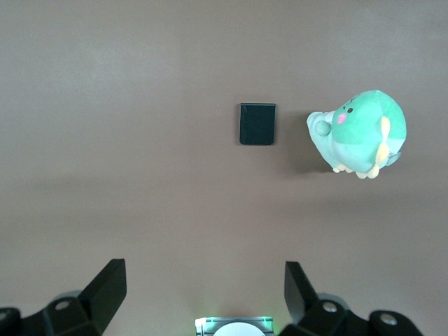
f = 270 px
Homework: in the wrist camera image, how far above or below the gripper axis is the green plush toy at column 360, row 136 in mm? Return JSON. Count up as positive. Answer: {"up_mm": 80}
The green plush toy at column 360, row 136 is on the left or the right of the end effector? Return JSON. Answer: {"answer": "right"}
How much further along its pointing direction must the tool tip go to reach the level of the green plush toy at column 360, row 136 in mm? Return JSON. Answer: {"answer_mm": 238}
